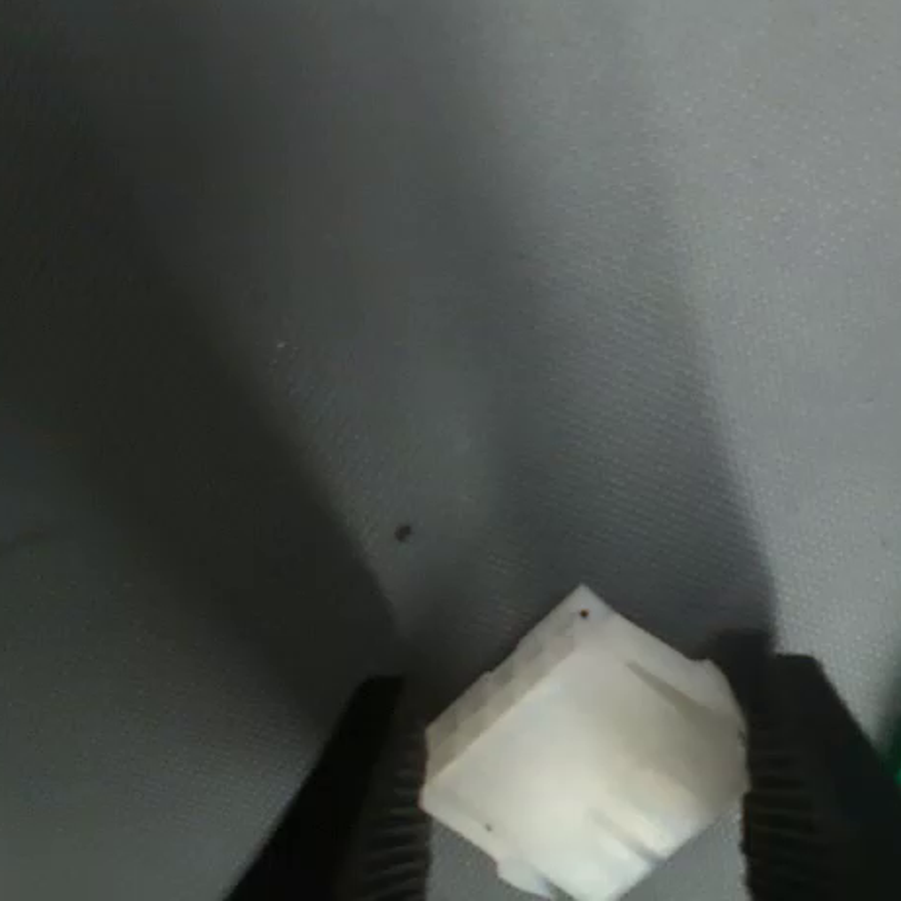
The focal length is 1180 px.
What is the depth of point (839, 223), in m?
0.105
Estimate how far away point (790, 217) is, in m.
0.105
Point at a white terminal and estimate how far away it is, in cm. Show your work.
Pixel: (586, 755)
Endpoints: (487, 853), (692, 662)
Span in the image = sqrt((692 - 487)^2 + (853 - 662)^2) = 280 px
True span: about 2.9 cm
Distance = focal length * true span / span in the image = 1180 * 2.9 / 280 = 12.2 cm
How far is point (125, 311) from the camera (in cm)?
10.8
